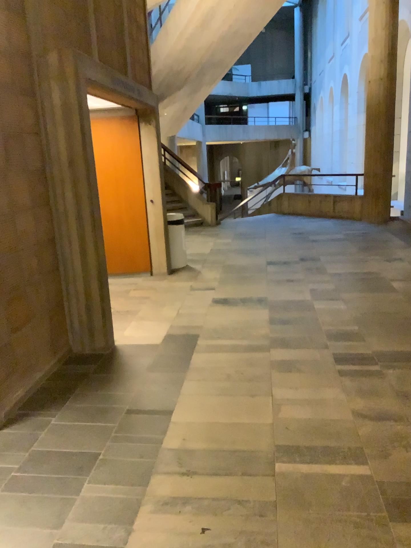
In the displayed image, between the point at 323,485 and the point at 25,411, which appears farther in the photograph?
the point at 25,411

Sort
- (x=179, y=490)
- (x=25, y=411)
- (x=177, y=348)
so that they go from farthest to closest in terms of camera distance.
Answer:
(x=177, y=348)
(x=25, y=411)
(x=179, y=490)

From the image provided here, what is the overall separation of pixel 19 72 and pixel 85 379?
2.12 meters

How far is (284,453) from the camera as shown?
2316 mm

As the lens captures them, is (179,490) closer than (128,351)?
Yes

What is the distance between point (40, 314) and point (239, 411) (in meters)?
1.56

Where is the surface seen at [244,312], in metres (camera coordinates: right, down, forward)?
(0.38, 0.43, 4.41)

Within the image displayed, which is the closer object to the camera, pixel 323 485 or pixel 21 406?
pixel 323 485

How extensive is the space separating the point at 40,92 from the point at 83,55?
46cm

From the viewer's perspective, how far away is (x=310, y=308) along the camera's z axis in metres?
4.45

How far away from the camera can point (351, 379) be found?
3025 mm

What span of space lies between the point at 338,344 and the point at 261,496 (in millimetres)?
1785

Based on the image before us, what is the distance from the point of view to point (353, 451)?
7.55 ft

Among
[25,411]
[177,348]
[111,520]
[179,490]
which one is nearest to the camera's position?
[111,520]

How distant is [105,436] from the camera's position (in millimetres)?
2543

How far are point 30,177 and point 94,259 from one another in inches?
30.5

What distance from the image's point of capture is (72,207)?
11.2ft

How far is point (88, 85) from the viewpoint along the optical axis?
368 centimetres

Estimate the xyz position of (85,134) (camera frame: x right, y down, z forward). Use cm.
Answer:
(-86, -96, 332)

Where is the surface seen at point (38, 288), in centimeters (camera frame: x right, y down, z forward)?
(-117, 15, 324)

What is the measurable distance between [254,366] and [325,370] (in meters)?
0.49

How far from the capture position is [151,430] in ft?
8.49

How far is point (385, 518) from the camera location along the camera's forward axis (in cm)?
190
